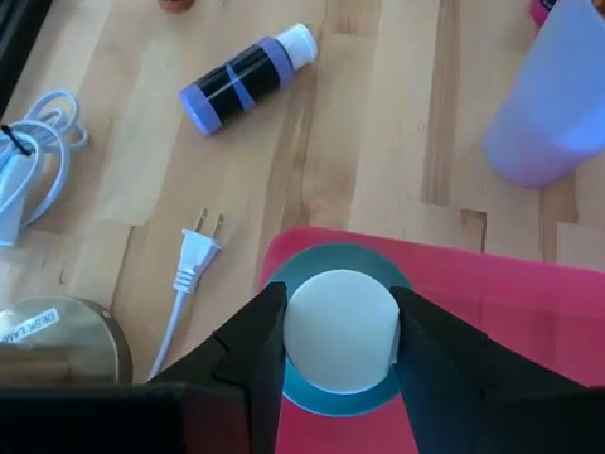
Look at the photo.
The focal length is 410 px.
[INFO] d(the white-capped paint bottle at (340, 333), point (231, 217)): 193 mm
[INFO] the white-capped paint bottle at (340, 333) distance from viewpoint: 92 mm
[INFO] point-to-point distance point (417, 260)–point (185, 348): 149 mm
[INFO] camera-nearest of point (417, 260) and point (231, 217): point (417, 260)
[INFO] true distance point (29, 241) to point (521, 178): 330 mm
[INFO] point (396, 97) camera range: 295 mm
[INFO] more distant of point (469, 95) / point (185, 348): point (469, 95)
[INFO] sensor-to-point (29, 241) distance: 276 mm
